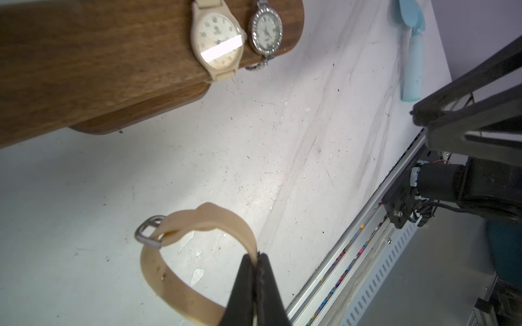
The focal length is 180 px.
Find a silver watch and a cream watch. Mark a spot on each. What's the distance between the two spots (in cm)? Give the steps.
Silver watch: at (265, 24), depth ≈ 12.3 cm
Cream watch: at (218, 36), depth ≈ 11.0 cm
Gap across the image ≈ 3.3 cm
Depth gap = 12.3 − 11.0 = 1.3 cm
Total distance = √(gap across the image² + depth gap²) = √(3.3² + 1.3²) = 3.5 cm
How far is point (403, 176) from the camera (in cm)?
34.1
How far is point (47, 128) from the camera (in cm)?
9.0
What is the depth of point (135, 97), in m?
0.105
